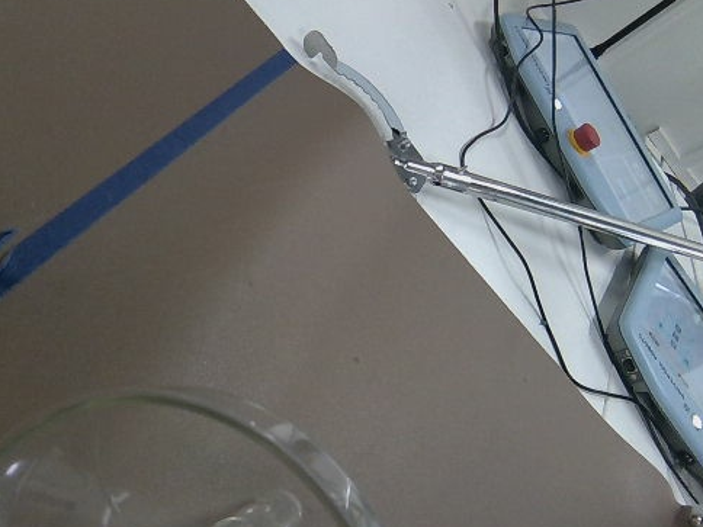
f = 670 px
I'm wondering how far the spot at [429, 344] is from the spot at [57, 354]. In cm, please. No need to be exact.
Just about 18 cm.
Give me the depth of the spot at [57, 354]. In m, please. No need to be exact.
About 0.21 m.
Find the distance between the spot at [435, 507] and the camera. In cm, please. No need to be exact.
Approximately 30 cm.
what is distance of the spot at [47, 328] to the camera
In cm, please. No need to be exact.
21 cm or so.
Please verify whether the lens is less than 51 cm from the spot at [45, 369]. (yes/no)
Yes
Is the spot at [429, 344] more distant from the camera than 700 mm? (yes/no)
No
